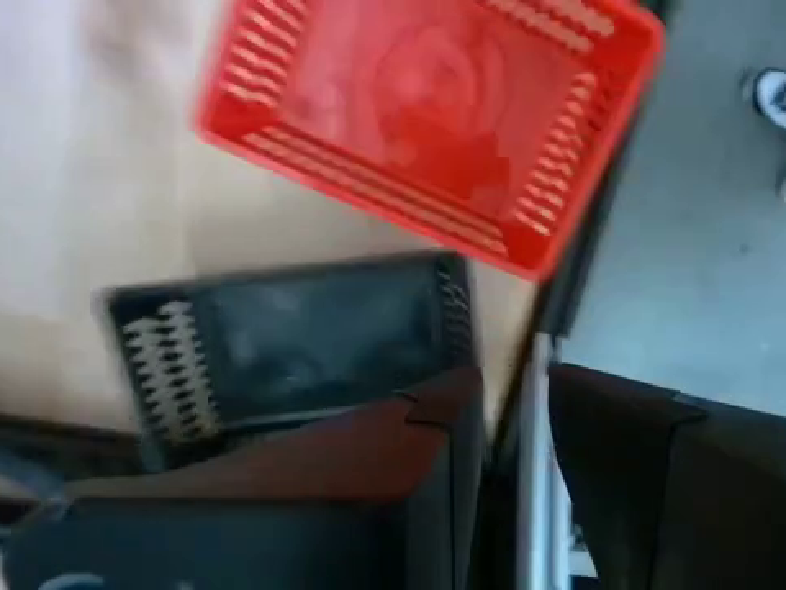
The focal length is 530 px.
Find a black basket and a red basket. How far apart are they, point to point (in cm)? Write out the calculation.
Black basket: pixel (257, 351), depth ≈ 28.2 cm
Red basket: pixel (436, 107), depth ≈ 26.1 cm
Difference across the image ≈ 15.6 cm
Depth difference = 28.2 - 26.1 = 2.1 cm
Straight-line distance = sqrt(difference across the image^2 + depth difference^2) = sqrt(15.6^2 + 2.1^2) = 15.7 cm
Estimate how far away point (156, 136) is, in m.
0.25
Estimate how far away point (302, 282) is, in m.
0.28
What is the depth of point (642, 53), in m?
0.21
